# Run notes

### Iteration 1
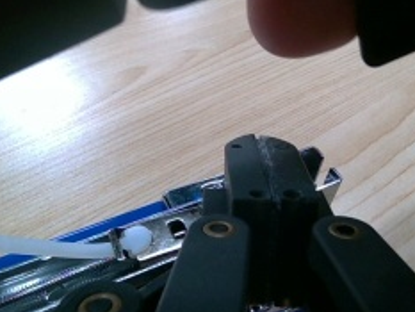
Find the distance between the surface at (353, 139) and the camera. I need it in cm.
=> Estimated at 18.8 centimeters.
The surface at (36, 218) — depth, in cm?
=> I'd estimate 14.2 centimeters.

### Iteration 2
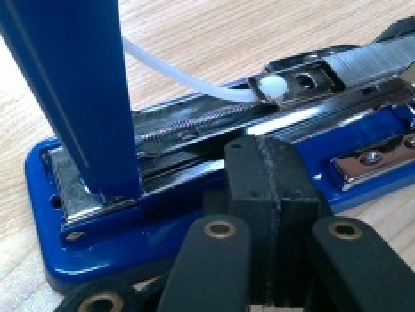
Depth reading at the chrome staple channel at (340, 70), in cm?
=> Roughly 11.3 centimeters from the viewpoint.
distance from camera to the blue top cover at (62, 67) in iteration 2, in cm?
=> Around 6.1 centimeters.
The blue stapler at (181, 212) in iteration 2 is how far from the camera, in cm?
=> I'd say 10.0 centimeters.
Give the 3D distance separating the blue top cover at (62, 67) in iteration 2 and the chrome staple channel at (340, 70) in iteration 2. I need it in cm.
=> Somewhere around 8.1 centimeters.
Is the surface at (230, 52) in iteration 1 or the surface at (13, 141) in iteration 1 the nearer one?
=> The surface at (13, 141) in iteration 1, I think.
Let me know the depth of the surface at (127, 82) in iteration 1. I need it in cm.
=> The surface at (127, 82) in iteration 1 sits about 20.6 centimeters away.
